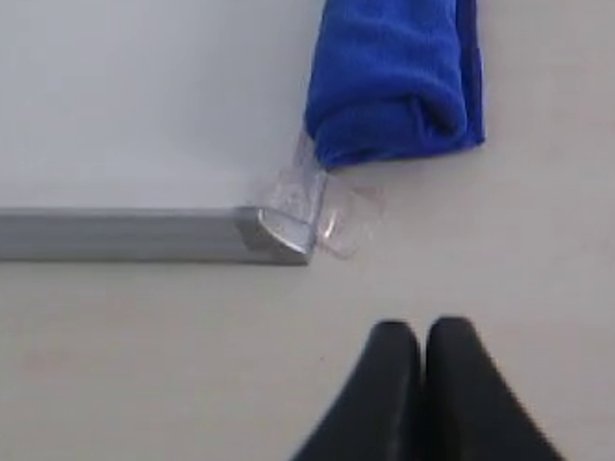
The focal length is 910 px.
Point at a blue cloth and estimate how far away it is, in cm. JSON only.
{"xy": [397, 60], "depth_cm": 40.2}
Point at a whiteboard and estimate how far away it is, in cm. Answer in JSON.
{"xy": [75, 49], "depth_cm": 49.2}
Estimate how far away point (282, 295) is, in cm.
37.9
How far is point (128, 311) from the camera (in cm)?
38.4
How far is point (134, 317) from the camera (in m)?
0.38
